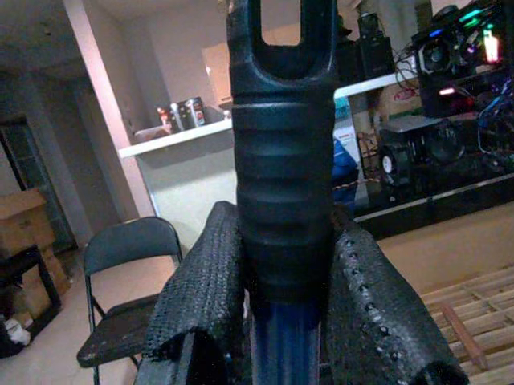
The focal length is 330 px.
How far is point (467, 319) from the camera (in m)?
0.681
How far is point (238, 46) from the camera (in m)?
0.068
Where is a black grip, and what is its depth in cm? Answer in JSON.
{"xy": [283, 84], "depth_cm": 6.5}
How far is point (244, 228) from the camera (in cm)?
7.8
